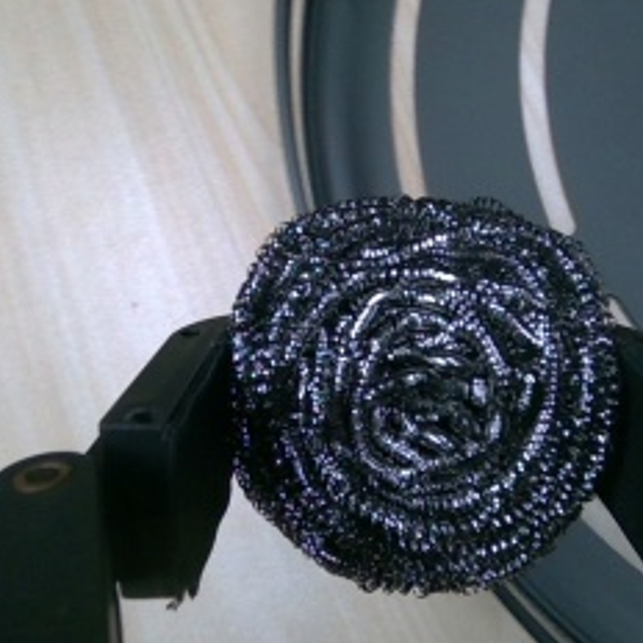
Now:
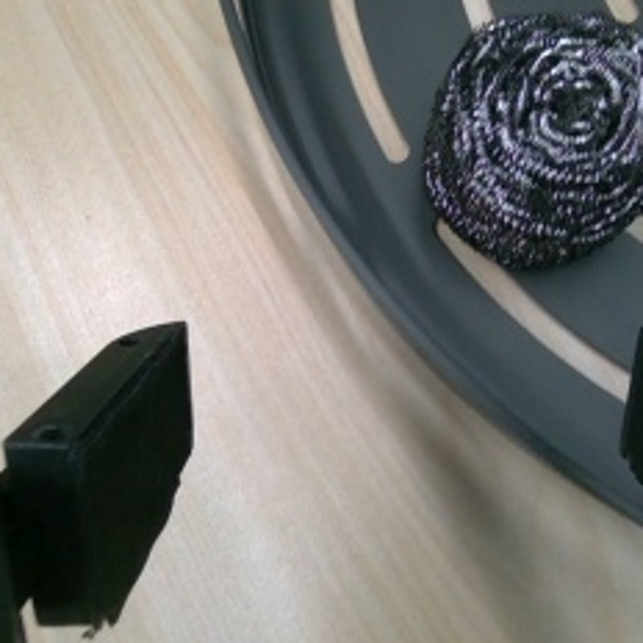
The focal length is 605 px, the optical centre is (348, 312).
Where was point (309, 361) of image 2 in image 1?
hidden
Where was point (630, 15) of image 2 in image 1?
out of view
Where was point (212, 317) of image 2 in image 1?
hidden
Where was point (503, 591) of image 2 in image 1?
out of view
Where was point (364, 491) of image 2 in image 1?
[373, 609]
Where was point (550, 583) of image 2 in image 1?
out of view
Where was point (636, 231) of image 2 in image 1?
out of view
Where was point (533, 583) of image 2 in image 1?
out of view
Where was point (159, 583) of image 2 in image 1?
out of view
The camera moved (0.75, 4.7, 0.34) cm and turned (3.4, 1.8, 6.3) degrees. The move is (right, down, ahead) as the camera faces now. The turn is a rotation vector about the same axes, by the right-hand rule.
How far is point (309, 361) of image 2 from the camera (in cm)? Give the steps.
In image 1: hidden, so can't triangulate
Depth by eye ≈ 17.7 cm
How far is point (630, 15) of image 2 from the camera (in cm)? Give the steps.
In image 1: out of view, so can't triangulate
Depth by eye ≈ 18.0 cm
